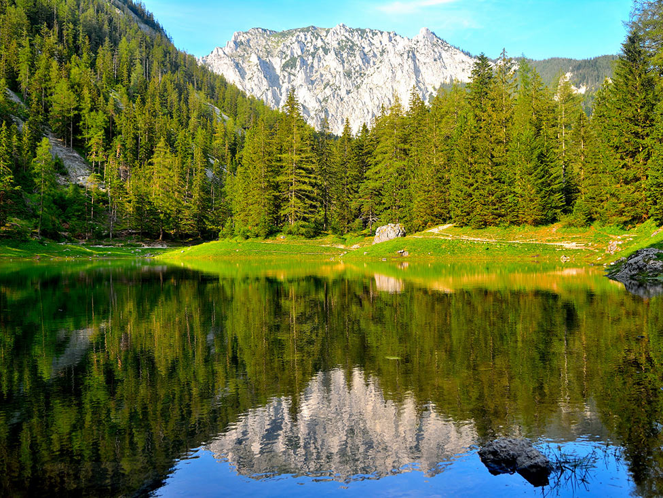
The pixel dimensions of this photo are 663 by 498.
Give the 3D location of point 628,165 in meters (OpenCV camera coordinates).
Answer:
(33.29, -9.37, 46.95)

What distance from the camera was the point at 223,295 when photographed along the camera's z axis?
2393 centimetres

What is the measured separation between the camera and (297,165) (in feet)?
252

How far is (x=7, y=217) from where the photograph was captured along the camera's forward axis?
62.3m

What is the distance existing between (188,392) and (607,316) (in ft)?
50.5

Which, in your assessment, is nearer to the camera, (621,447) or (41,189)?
(621,447)

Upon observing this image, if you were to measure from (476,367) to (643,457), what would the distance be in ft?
14.4

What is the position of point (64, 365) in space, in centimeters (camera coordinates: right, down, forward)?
(-698, 304, 1112)

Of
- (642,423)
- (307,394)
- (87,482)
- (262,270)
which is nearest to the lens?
(87,482)

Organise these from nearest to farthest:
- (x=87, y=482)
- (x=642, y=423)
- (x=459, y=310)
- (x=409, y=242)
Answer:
(x=87, y=482), (x=642, y=423), (x=459, y=310), (x=409, y=242)

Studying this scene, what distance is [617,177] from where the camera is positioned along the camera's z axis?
46714 millimetres

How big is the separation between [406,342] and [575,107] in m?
79.6

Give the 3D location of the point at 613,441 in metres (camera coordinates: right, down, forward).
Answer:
(4.49, 3.06, 6.66)

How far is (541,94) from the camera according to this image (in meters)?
68.2

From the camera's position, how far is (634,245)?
37.3m

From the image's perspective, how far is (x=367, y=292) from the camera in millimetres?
24650

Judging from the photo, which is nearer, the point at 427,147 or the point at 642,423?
the point at 642,423

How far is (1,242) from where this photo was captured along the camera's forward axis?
60172 millimetres

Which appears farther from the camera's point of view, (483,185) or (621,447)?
(483,185)

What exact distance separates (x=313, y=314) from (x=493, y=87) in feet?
220

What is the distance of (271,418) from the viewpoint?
25.8 ft

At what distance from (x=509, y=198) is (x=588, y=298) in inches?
1499

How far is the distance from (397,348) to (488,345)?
276cm
